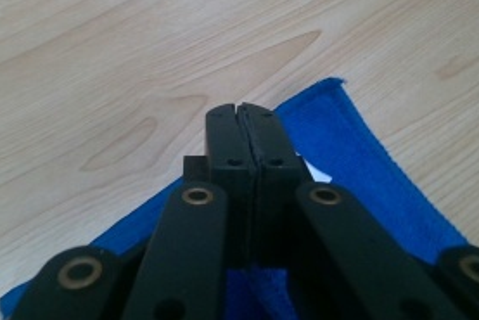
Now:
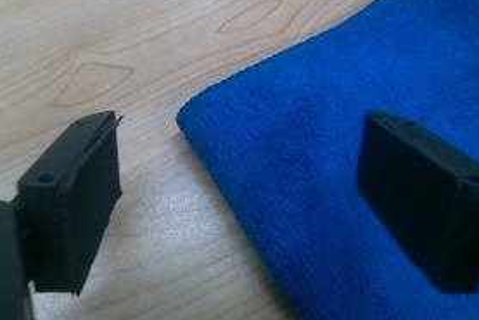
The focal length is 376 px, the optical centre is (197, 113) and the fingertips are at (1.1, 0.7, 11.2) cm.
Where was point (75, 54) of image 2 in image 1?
out of view
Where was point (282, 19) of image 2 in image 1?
[153, 150]
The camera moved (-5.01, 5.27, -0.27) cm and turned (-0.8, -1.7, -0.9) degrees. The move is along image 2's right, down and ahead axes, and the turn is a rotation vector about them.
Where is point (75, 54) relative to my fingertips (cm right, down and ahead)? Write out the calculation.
In image 1: out of view, so can't triangulate
Depth by eye ≈ 14.4 cm
Right of the camera = (x - centre x) × depth / focal length = (75 - 197) × 14.4 / 376 = -4.7 cm
Down from the camera = (y - centre y) × depth / focal length = (54 - 113) × 14.4 / 376 = -2.3 cm
From the fingertips = (right, down, depth) - fingertips = (-4.7, -2.3, 14.4) - (1.1, 0.7, 11.2) = (-5.8, -3.0, 3.2) cm
Would closing now pinch that exact spot? no
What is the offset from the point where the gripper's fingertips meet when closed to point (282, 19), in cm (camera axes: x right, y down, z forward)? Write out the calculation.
In image 1: (153, 150)
Lens distortion: small
Without the rotation = (153, 150) rotated by (0.8, 1.7, 0.9) degrees = (164, 144)
Disparity in y = 144 - 19 = 125 px
Pixels from centre = 144 - 113 = 31 px
Depth = (focal length × move down - pixels from centre × move ahead) / disparity = (376 × 5.27 - 31 × (-0.27)) / 125 = (1981.52 - (-8.37)) / 125 = 1989.89 / 125 = 15.9 cm
Right of the camera = (x - centre x) × depth / focal length = (282 - 197) × 15.9 / 376 = 3.6 cm
Down from the camera = (y - centre y) × depth / focal length = (19 - 113) × 15.9 / 376 = -4.0 cm
From the fingertips = (right, down, depth) - fingertips = (3.6, -4.0, 15.9) - (1.1, 0.7, 11.2) = (2.5, -4.7, 4.7) cm
Would closing now pinch that exact spot? no
